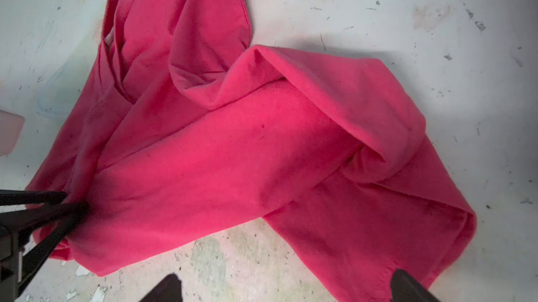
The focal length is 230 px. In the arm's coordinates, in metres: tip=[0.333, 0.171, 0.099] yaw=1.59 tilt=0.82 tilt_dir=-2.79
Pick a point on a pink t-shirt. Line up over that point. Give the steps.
Pink t-shirt: at (233, 151)
Spot straight below the gripper: (315, 257)
Offset right in the picture ≈ -0.058 m
Offset up in the picture ≈ 0.074 m
Picture right, in the arm's axes = (cos(yaw), sin(yaw)) = (cos(1.59), sin(1.59)) = (-0.019, 1.000)
Picture up, in the arm's axes = (-sin(yaw), cos(yaw)) = (-1.000, -0.019)
Move = offset right · picture right + offset up · picture up = -0.058 · (-0.019, 1.000) + 0.074 · (-1.000, -0.019) = (-0.073, -0.059) m
Target = tip + move = (0.333, 0.171) + (-0.073, -0.059) = (0.260, 0.112) m
Distance to move = √((-0.073)² + (-0.059)²) = 0.094 m
Lined up already (within 0.02 m)? 0.094 ≥ 0.02, so no
